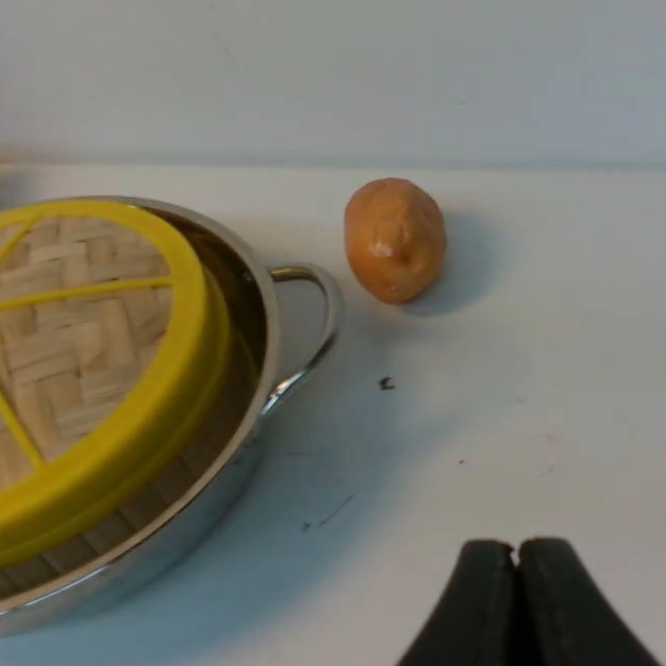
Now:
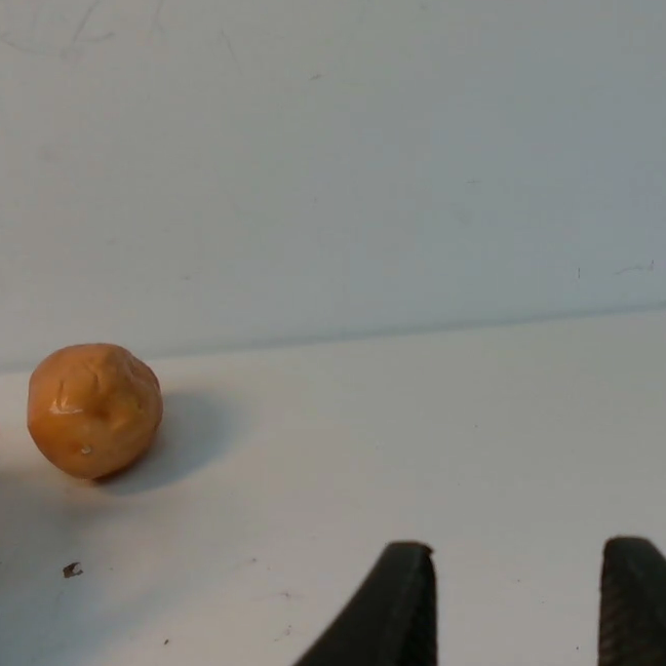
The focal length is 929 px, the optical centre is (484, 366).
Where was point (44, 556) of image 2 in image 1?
[364, 368]
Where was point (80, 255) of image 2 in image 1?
[376, 76]
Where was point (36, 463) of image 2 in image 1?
[347, 274]
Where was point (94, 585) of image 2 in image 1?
[405, 400]
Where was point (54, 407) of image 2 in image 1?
[370, 250]
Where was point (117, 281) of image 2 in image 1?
[405, 101]
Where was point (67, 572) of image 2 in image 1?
[382, 384]
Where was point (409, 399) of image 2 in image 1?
[655, 250]
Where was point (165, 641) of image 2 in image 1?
[459, 461]
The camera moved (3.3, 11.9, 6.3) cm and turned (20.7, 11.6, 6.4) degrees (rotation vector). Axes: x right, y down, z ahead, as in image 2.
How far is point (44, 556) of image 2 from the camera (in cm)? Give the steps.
In image 1: (364, 368)
Lens distortion: small
Without the rotation = (364, 368) rotated by (-20.7, -11.6, -6.4) degrees = (168, 756)
Disparity in y = 756 - 556 = 200 px
Pixels from centre = 756 - 366 = 390 px
Depth = (focal length * move down - pixels from centre * move ahead) / disparity = (929 * 11.9 - 390 * 6.3) / 200 = (11055.1 - 2457) / 200 = 8598.1 / 200 = 43.0 cm
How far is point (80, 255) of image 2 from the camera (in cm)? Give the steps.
In image 1: (376, 76)
Lens distortion: small
Without the rotation = (376, 76) rotated by (-20.7, -11.6, -6.4) degrees = (172, 440)
Disparity in y = 440 - 255 = 185 px
Pixels from centre = 440 - 366 = 74 px
Depth = (focal length * move down - pixels from centre * move ahead) / disparity = (929 * 11.9 - 74 * 6.3) / 185 = (11055.1 - 466.2) / 185 = 10588.9 / 185 = 57.2 cm
